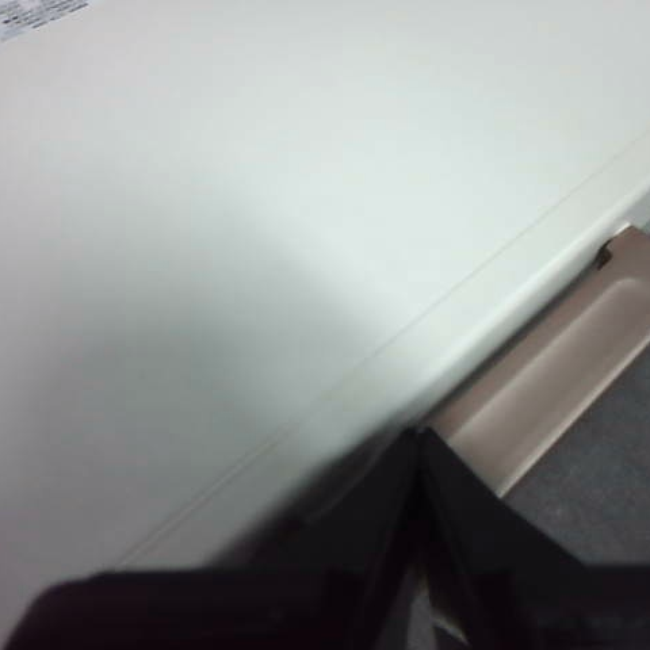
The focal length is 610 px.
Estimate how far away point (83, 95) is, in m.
0.179
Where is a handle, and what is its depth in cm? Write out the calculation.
Position in the image: (503, 420)
Opposite edges: (537, 318), (606, 387)
Span in pixels = sqrt((606 - 537)^2 + (387 - 318)^2) = 98 px
Real span ≈ 2.5 cm
Distance from the camera = focal length * real span / span in pixels = 610 * 2.5 / 98 = 15.6 cm
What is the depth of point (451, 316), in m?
0.139
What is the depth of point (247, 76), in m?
0.183
